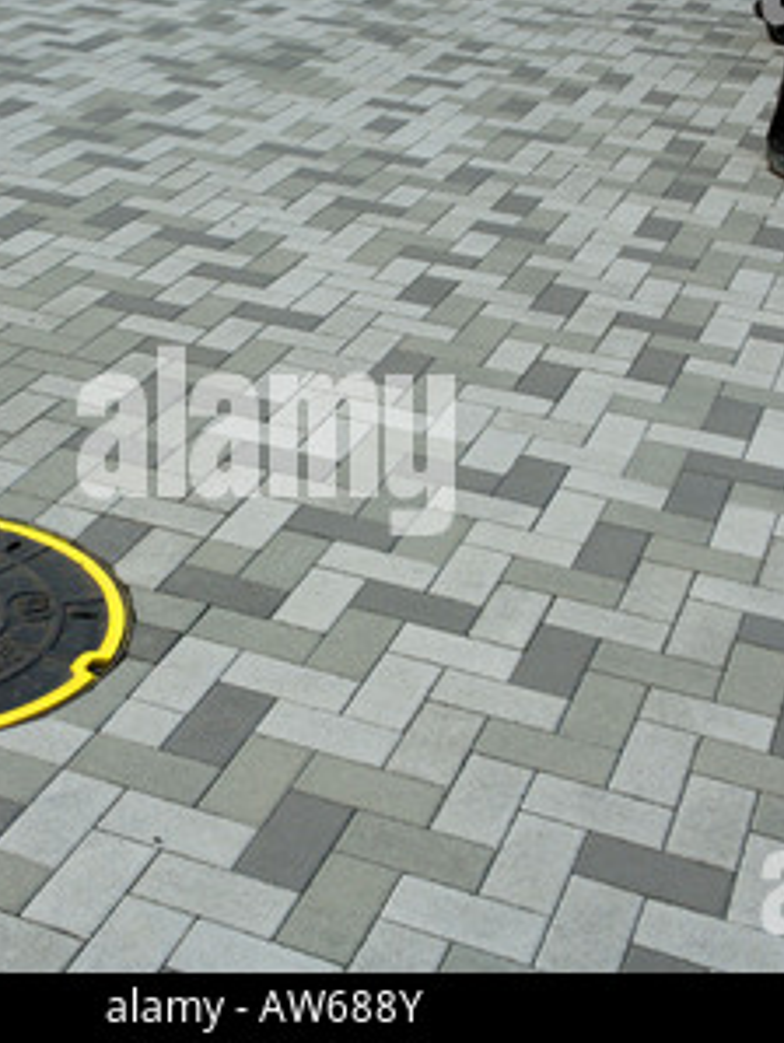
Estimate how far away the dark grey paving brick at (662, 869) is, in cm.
373.4
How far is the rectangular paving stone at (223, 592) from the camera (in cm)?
472.7
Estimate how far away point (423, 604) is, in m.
4.691
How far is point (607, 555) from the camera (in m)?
4.996
